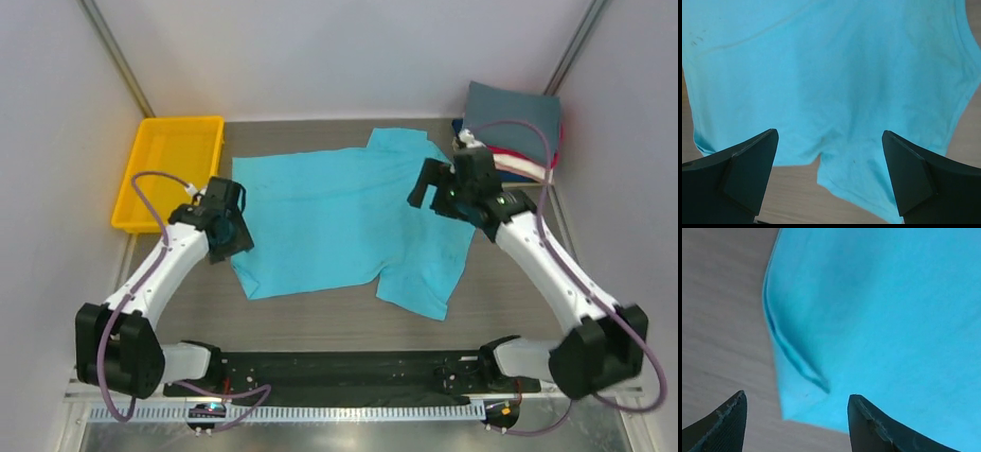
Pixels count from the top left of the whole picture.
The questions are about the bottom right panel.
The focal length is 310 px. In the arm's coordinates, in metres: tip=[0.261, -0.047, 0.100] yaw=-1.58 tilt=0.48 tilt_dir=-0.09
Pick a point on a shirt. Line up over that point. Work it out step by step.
Shirt: at (907, 306)
Spot straight below the gripper: (795, 342)
Offset right in the image ≈ 0.082 m
Offset up in the image ≈ 0.028 m
Image right, in the arm's axes = (cos(yaw), sin(yaw)) = (cos(-1.58), sin(-1.58)) = (-0.009, -1.000)
Image up, in the arm's axes = (-sin(yaw), cos(yaw)) = (1.000, -0.009)
Move = offset right * image right + offset up * image up = 0.082 * (-0.009, -1.000) + 0.028 * (1.000, -0.009) = (0.027, -0.082) m
Target = tip + move = (0.261, -0.047) + (0.027, -0.082) = (0.288, -0.129) m
Distance to move = sqrt(0.027^2 + (-0.082)^2) = 0.086 m
Lined up before the move (within 0.02 m)? 0.086 >= 0.02, so no
